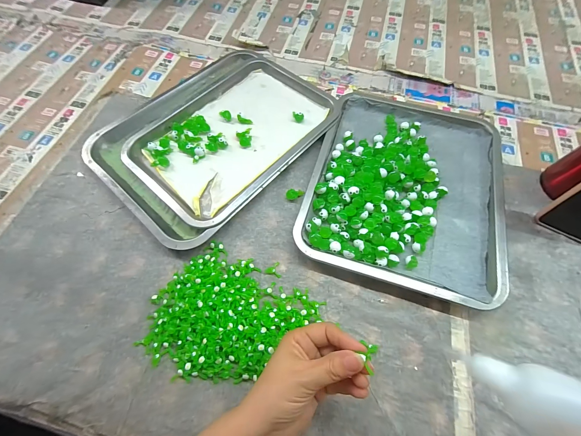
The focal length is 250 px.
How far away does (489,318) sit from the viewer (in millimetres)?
298

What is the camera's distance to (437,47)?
0.515 meters

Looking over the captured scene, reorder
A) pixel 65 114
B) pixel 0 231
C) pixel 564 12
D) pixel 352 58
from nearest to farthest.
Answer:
pixel 0 231 < pixel 65 114 < pixel 352 58 < pixel 564 12

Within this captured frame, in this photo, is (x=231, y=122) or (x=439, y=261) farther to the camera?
(x=231, y=122)

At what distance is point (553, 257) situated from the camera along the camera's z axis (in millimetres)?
331

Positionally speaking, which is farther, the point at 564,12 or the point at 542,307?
the point at 564,12

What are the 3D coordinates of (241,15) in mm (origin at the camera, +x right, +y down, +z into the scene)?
(-109, -454, 560)

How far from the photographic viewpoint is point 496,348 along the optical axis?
0.285 m

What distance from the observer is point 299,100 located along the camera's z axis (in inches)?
17.21

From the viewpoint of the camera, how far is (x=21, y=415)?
0.855 feet

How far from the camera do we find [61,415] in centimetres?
25.5

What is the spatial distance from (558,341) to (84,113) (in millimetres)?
756

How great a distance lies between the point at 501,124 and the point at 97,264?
0.662m

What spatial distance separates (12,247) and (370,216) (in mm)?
478

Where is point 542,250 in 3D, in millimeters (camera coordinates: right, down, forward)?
(337, 43, 334)

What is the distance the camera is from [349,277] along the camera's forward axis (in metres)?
0.322

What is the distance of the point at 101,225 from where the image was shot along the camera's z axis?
0.345m

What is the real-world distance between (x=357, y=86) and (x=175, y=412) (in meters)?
0.551

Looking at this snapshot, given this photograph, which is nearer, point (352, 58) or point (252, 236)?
point (252, 236)

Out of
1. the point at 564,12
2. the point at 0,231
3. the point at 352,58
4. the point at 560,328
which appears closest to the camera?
the point at 560,328

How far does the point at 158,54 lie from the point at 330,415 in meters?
0.658

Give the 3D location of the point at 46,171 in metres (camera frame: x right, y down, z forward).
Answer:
(-0.372, -0.071, 0.381)

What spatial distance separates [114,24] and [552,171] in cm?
87.2
